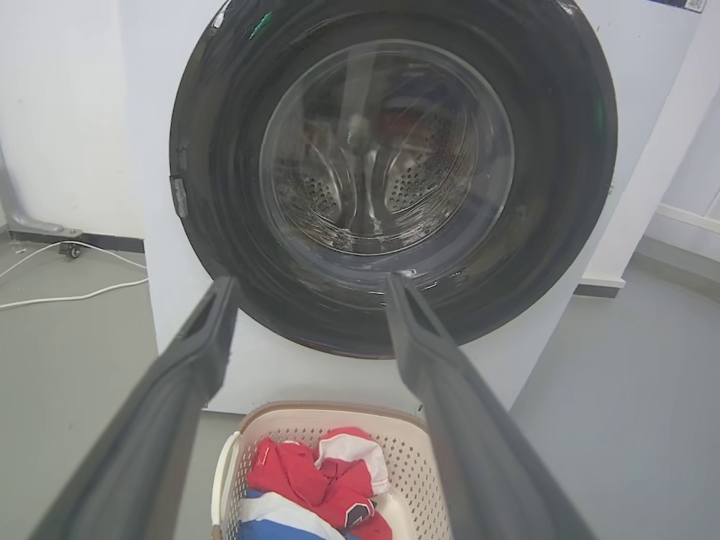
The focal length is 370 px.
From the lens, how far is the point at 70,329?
31.24 inches

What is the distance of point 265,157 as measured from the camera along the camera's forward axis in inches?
17.41

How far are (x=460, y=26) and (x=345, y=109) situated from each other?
0.146 meters

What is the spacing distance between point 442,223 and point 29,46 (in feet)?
3.567

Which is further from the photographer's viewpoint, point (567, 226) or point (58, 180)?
point (58, 180)

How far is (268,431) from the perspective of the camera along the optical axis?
53.9cm

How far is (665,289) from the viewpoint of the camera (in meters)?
1.420

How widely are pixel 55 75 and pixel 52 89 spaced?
4.1 cm

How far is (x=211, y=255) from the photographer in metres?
0.451

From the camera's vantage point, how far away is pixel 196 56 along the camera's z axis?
344 millimetres

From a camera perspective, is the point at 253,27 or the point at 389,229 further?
the point at 389,229

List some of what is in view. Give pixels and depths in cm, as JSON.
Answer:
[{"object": "door", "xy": [211, 187], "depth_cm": 41.2}]

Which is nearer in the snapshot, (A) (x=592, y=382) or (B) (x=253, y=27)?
(B) (x=253, y=27)

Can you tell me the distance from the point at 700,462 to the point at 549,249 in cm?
69.3

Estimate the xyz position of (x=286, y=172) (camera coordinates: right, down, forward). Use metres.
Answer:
(-0.096, -0.127, 0.466)

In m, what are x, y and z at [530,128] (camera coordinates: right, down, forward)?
(0.183, -0.153, 0.403)

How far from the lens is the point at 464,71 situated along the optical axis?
38.9 centimetres

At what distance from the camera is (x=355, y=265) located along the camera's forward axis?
54.5cm
